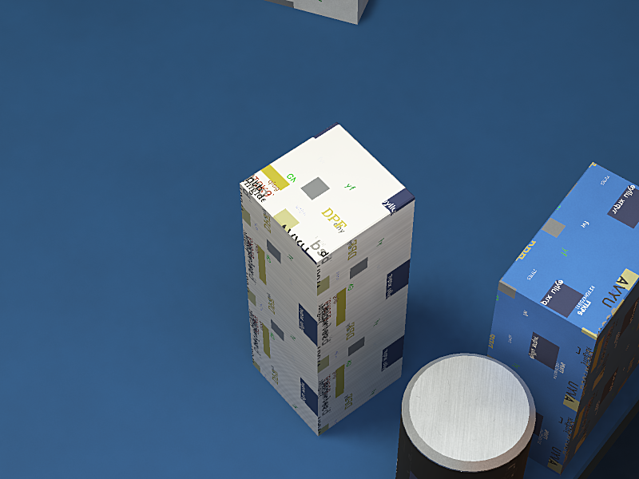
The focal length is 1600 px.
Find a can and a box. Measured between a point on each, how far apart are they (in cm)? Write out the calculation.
Can: pixel (465, 421), depth ≈ 87.2 cm
Box: pixel (573, 313), depth ≈ 84.8 cm
Gap across the image ≈ 8.2 cm
Depth gap = 87.2 - 84.8 = 2.4 cm
Straight-line distance = √(gap across the image² + depth gap²) = √(8.2² + 2.4²) = 8.5 cm
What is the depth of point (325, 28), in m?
1.19
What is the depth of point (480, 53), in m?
1.17
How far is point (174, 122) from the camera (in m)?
1.13
